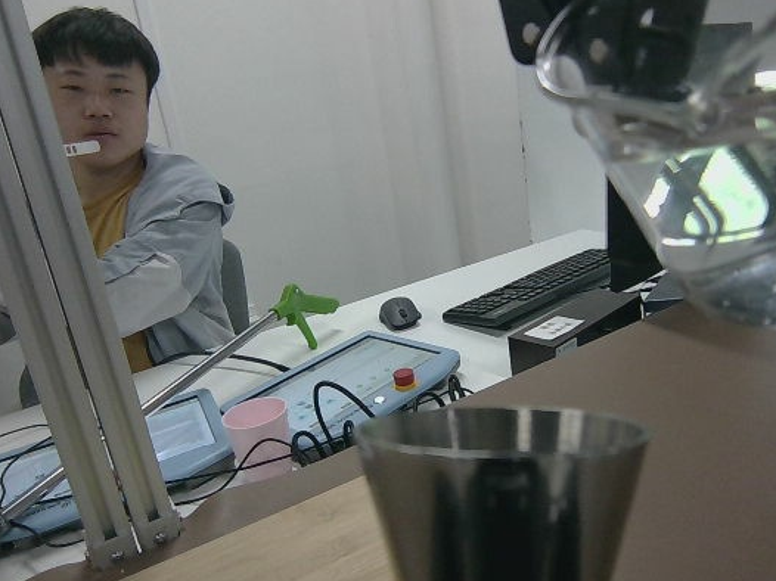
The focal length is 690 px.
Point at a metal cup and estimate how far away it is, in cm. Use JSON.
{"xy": [502, 503], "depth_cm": 15.4}
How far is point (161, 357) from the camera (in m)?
1.246
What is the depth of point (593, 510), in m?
0.162
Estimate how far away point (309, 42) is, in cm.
252.5
